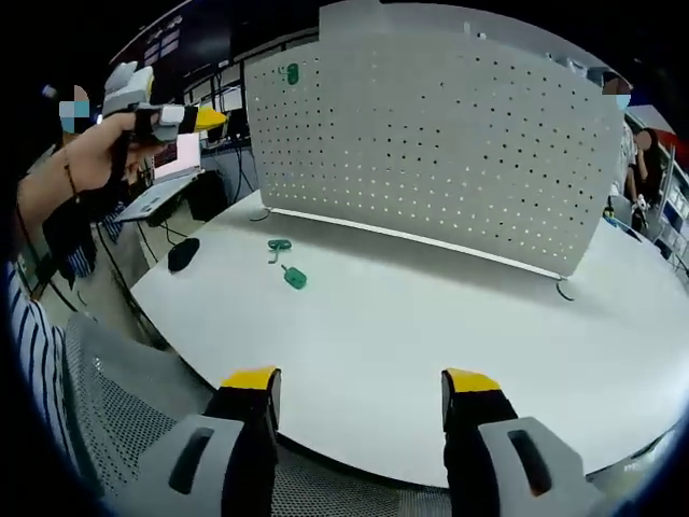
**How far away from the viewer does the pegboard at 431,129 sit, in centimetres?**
29 cm

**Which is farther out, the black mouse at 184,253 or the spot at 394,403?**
The black mouse at 184,253

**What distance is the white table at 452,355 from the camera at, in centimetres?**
24 cm

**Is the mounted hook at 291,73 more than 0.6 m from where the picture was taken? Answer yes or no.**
No

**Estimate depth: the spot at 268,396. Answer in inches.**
3 in

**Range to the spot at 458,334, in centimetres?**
26 cm

